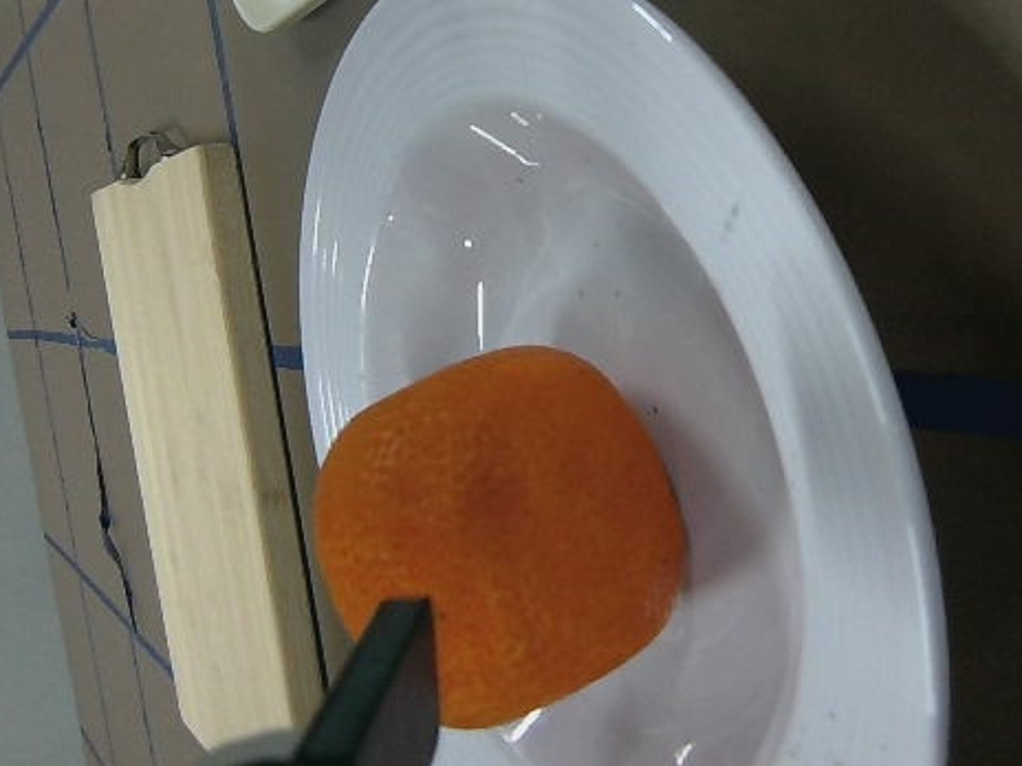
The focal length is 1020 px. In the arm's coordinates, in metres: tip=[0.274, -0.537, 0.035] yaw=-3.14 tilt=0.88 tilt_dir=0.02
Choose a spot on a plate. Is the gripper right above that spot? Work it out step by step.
Plate: pixel (540, 170)
Where the gripper would land: (798, 589)
Error right in the picture: about -0.081 m
Error up in the picture: about 0.067 m
Picture right, in the arm's axes = (cos(yaw), sin(yaw)) = (cos(-3.14), sin(-3.14)) = (-1.000, -0.002)
Picture up, in the arm's axes = (-sin(yaw), cos(yaw)) = (0.002, -1.000)
Move = error right * picture right + error up * picture up = -0.081 * (-1.000, -0.002) + 0.067 * (0.002, -1.000) = (0.081, -0.067) m
Target = tip + move = (0.274, -0.537) + (0.081, -0.067) = (0.355, -0.604) m
Distance to move = sqrt(0.081^2 + (-0.067)^2) = 0.105 m
Lined up (within 0.02 m)? 0.105 >= 0.02, so no
